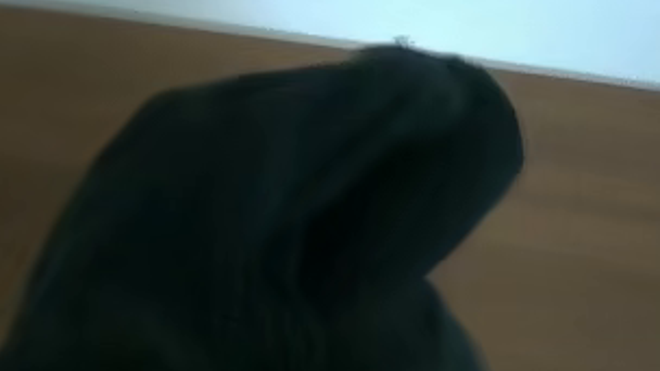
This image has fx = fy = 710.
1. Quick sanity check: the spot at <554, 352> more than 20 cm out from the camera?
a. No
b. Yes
b.
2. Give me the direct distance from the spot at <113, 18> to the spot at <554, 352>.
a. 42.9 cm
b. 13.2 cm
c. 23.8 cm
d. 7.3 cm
a.
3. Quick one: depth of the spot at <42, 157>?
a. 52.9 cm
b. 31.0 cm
a.
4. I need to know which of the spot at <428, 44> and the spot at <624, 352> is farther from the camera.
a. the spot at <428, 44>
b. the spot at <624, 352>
a.
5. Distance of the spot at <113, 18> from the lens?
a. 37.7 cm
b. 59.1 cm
b.
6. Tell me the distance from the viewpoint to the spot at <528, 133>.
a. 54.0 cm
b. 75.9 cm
a.
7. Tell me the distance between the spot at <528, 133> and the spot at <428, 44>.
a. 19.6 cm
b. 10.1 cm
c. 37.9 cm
b.
